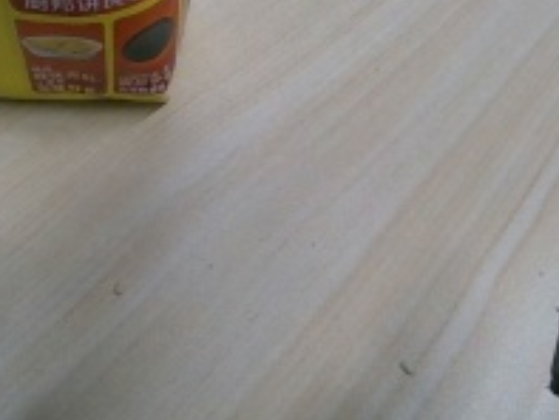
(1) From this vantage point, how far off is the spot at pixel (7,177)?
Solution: approx. 134mm
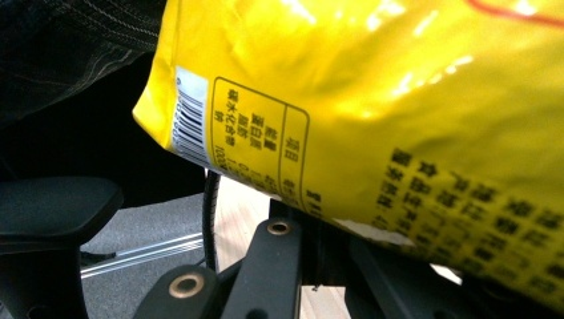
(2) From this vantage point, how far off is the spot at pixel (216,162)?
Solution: approx. 75mm
